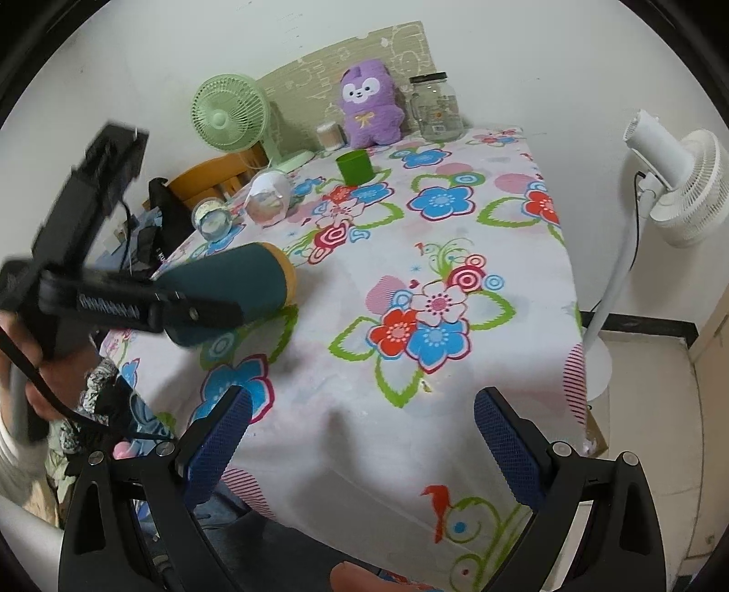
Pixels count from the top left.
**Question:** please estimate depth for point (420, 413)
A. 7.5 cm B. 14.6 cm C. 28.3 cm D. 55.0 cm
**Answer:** B

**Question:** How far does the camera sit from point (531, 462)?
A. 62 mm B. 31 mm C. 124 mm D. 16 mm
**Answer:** A

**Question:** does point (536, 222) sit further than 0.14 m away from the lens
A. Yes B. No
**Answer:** A

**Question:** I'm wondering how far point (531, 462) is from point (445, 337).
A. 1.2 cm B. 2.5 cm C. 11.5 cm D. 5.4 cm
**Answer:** C

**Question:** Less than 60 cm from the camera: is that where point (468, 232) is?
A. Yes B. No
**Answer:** A

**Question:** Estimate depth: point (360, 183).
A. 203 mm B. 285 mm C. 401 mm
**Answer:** C

